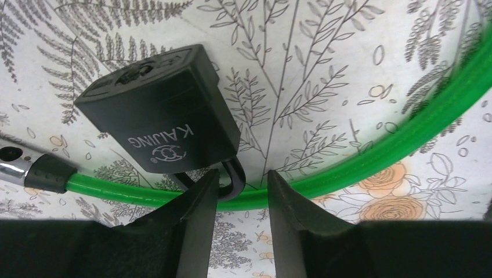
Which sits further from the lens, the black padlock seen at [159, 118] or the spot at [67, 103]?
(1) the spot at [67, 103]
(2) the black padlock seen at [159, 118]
(1)
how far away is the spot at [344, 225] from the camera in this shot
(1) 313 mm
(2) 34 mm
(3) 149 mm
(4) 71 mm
(4)
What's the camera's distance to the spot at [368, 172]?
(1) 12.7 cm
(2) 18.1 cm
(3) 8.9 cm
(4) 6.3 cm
(1)
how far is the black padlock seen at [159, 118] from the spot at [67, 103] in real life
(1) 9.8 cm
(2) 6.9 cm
(2)
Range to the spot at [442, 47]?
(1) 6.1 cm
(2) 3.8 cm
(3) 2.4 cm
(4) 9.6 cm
(4)
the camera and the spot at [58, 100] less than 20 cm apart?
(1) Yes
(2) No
(1)
